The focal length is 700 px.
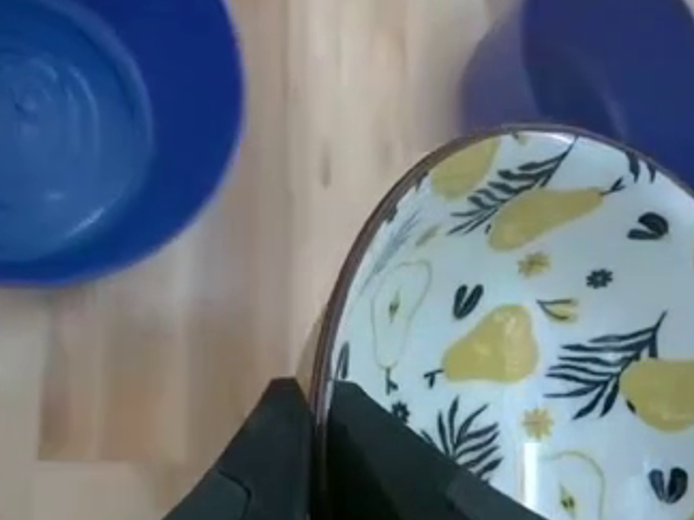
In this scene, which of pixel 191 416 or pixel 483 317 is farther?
pixel 191 416

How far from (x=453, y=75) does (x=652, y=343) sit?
0.553 ft

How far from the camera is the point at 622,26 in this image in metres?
0.315

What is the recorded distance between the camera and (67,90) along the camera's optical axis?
0.204 m

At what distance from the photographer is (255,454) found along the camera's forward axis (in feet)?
0.257

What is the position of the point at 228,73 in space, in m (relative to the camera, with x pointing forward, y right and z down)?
(0.194, -0.034, -0.052)

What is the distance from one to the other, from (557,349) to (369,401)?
7.5 centimetres

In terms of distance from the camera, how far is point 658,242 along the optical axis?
15.4cm

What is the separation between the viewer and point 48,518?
0.566 feet

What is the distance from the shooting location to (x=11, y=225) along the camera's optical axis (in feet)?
0.611

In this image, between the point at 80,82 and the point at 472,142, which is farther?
the point at 80,82

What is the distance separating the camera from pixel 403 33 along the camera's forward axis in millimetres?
289

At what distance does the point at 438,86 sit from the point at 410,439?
0.748 ft

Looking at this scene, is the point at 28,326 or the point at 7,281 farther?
the point at 28,326

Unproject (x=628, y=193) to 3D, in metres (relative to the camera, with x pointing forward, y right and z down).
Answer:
(0.149, 0.055, -0.013)

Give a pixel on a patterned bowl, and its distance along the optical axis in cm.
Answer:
(585, 366), 16.1 cm

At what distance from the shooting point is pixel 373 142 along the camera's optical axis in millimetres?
267

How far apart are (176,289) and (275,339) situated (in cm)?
3.6
